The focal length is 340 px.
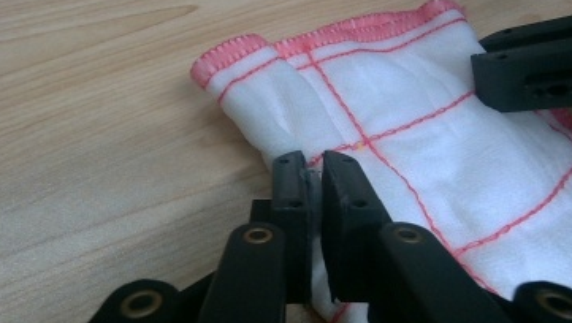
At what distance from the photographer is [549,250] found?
96mm

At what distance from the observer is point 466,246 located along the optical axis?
9.3cm

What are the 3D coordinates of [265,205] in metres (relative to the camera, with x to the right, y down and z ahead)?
(-0.005, 0.011, 0.084)

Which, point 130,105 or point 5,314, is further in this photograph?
point 130,105

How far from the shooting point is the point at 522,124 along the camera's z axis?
123mm

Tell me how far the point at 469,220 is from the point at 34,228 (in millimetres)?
121

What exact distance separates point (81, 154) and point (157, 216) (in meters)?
0.031

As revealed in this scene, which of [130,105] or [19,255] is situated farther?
[130,105]

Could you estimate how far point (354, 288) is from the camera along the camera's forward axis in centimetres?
7.5

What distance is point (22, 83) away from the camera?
0.109 meters

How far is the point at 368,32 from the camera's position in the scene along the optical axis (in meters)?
0.133

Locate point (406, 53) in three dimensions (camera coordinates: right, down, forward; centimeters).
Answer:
(4.5, -4.1, 13.1)

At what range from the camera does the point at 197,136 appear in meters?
0.113

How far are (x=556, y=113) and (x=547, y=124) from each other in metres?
0.012

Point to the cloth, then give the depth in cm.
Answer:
(420,122), 11.1 cm

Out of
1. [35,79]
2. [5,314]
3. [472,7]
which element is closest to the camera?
[5,314]

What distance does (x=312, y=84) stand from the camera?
0.361 feet

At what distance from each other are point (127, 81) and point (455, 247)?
0.115 meters
